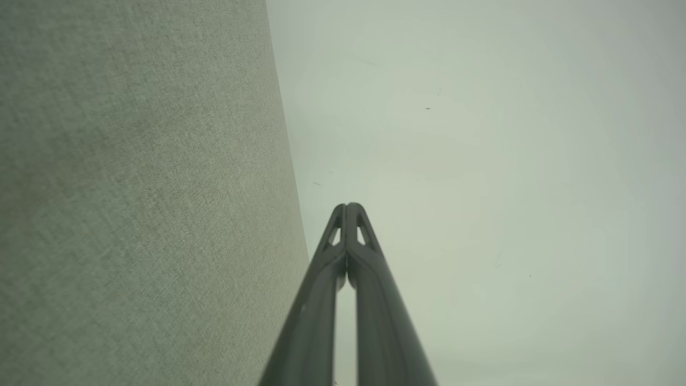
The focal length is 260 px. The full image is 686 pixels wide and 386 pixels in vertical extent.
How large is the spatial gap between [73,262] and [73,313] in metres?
0.023

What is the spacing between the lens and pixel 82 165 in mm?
113

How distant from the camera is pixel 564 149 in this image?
0.449 m

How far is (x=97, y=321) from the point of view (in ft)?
0.396

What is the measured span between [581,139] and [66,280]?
648 millimetres

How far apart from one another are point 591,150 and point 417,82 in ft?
1.098

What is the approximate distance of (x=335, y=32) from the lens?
417mm

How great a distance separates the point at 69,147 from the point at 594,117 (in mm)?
639

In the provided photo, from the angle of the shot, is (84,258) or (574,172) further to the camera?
(574,172)

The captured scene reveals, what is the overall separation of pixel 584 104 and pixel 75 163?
61.9 cm

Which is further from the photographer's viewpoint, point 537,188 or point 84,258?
point 537,188

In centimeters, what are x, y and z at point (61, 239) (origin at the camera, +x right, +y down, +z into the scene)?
(-12.5, 1.6, 10.8)

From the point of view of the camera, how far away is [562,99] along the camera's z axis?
16.24 inches

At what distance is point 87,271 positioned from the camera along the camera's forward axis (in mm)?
117

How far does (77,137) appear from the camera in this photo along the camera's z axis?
4.37 inches

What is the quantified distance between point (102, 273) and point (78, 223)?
0.028 m

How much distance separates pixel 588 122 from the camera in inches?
16.56

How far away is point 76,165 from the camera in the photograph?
11.1cm

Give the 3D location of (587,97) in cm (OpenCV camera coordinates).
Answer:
(40.2, -17.4, 40.7)

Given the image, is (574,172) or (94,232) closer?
(94,232)

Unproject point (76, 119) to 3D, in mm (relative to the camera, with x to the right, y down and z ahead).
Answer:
(-120, -38, 110)
